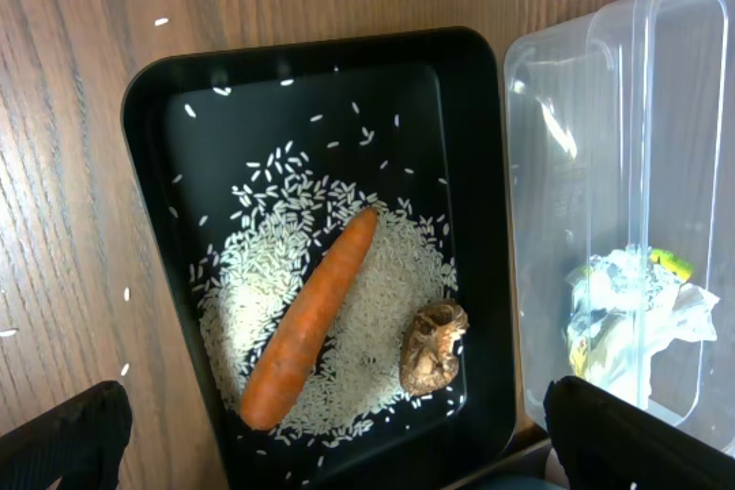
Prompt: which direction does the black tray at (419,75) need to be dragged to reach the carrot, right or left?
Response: left

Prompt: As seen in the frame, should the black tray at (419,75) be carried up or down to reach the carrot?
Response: down

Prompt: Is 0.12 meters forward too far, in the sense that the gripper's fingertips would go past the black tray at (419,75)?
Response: no

